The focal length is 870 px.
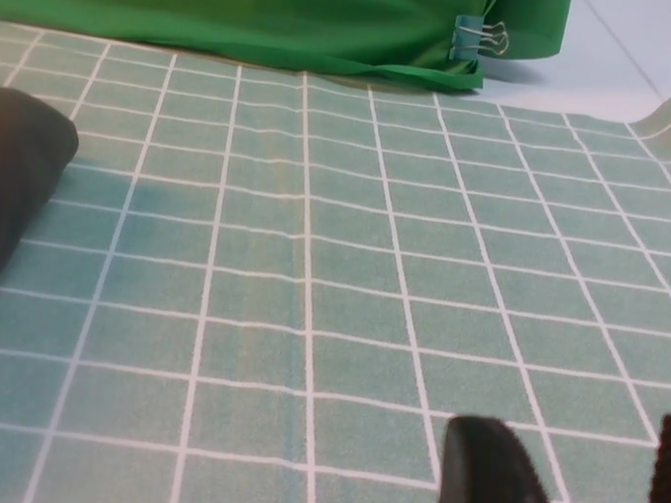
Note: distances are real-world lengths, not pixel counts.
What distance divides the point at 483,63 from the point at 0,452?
54.6 centimetres

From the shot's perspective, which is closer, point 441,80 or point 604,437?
point 604,437

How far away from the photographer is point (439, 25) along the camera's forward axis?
671mm

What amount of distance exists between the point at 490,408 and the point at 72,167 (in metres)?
0.25

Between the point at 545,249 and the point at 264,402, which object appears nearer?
the point at 264,402

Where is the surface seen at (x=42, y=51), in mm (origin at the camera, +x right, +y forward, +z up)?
(-203, 597, 139)

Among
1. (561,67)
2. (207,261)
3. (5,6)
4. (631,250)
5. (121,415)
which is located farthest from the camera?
(561,67)

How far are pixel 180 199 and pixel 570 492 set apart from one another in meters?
0.24

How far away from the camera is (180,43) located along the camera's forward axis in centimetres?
65.2

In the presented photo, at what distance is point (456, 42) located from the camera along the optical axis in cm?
67.5

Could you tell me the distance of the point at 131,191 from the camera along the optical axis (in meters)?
0.46

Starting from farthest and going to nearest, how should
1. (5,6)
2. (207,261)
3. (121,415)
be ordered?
(5,6) > (207,261) > (121,415)

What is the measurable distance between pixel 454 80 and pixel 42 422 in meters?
0.45

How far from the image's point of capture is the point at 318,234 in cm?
45.4

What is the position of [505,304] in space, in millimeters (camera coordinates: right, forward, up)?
(82, 432, -26)

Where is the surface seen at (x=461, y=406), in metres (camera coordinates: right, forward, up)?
(0.052, 0.365, -0.064)

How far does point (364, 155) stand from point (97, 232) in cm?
18.9

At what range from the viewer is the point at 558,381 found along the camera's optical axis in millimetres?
391

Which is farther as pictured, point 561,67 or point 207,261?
point 561,67

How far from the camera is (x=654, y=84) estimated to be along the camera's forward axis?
0.76 m

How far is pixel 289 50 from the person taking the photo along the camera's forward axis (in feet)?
2.15

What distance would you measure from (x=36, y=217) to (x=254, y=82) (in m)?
0.23

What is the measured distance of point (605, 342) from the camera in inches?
16.57
